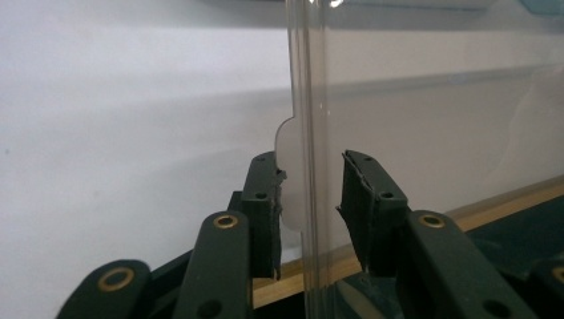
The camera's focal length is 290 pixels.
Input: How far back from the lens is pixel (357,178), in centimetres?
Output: 8.7 centimetres
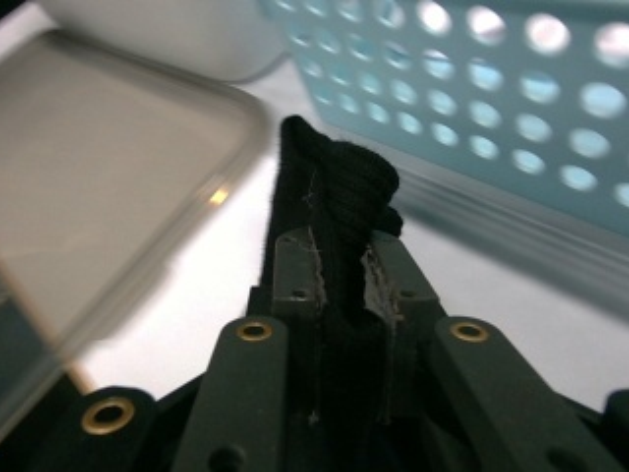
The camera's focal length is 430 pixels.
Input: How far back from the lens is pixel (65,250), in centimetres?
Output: 21.3 centimetres
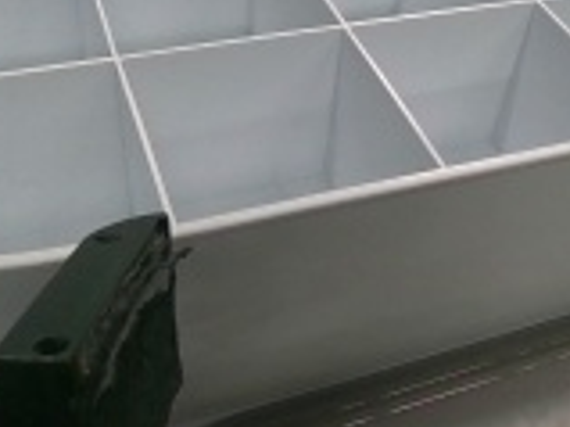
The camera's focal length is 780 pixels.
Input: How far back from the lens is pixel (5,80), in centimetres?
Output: 18.4 centimetres
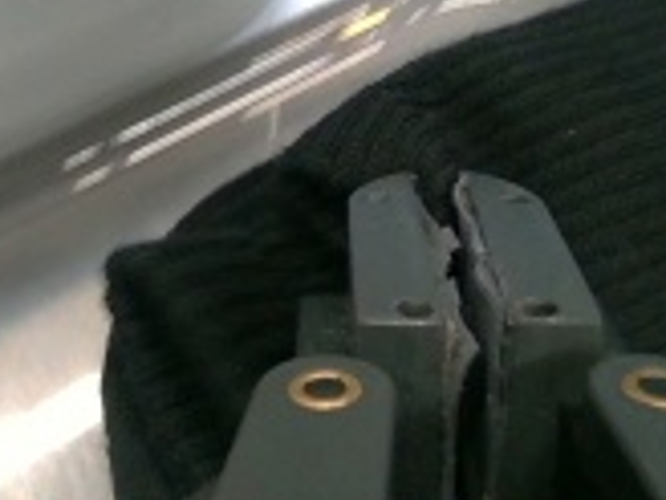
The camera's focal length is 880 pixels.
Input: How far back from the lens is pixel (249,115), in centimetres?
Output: 14.0 centimetres
